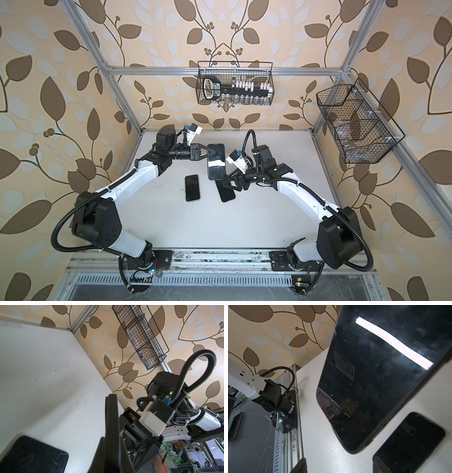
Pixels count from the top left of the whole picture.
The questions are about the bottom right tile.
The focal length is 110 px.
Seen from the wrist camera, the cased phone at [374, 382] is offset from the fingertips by 2 cm to the right.
